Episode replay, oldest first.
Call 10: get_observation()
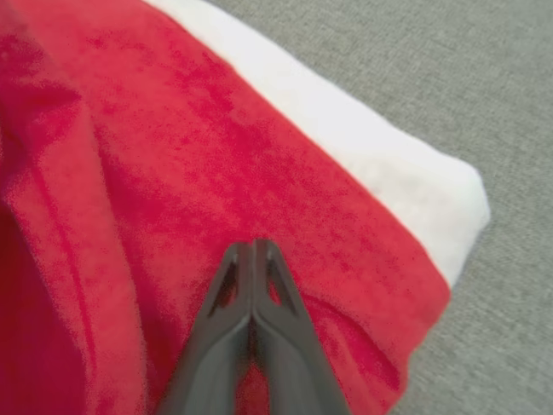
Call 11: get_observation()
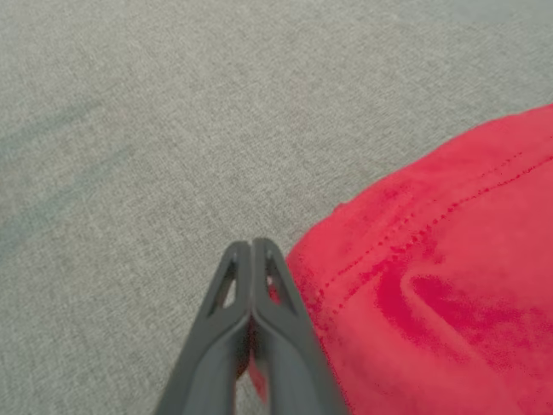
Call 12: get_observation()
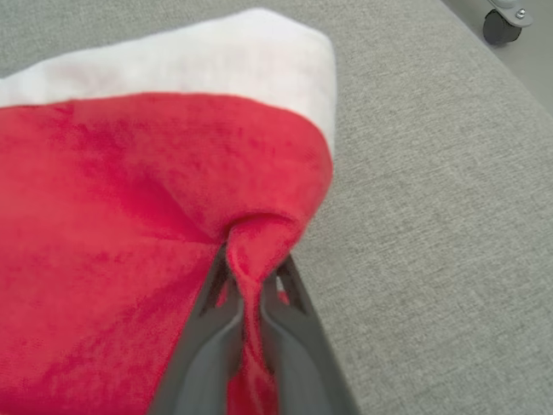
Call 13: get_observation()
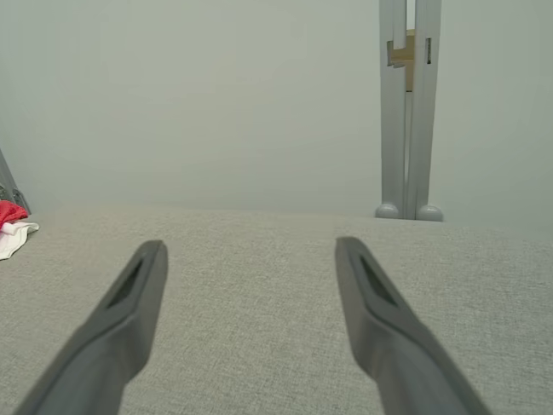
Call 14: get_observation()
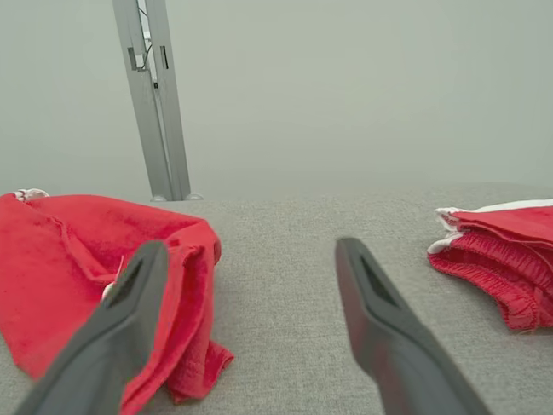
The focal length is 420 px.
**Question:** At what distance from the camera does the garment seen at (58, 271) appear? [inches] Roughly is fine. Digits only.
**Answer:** 12

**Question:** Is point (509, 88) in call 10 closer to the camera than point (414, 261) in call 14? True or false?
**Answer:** True.

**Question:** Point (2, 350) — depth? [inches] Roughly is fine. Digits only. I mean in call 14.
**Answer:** 10

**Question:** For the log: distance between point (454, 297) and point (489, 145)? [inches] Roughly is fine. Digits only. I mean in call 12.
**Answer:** 3

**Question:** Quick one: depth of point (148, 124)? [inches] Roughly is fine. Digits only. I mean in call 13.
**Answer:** 33

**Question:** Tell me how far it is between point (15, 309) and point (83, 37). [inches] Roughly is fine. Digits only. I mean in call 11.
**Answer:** 8

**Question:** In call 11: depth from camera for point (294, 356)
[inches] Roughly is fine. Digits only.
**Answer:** 3

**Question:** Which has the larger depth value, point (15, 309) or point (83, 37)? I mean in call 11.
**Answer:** point (83, 37)

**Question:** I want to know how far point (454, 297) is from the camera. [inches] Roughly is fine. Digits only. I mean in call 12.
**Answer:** 6

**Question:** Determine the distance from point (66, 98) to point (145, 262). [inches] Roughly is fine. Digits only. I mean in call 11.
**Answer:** 5

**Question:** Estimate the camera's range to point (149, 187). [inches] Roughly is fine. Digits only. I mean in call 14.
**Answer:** 31

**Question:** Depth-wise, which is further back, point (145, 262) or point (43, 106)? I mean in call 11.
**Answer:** point (43, 106)

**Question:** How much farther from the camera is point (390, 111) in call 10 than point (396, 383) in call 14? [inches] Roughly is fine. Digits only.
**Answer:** 3

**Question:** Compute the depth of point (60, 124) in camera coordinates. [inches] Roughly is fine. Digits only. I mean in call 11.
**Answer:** 9

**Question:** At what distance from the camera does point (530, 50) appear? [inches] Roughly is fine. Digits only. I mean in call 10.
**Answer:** 7

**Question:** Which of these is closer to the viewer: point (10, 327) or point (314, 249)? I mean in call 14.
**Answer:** point (10, 327)

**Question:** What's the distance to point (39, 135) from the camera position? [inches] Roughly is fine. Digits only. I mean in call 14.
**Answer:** 28

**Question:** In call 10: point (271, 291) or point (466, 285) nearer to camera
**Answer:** point (271, 291)

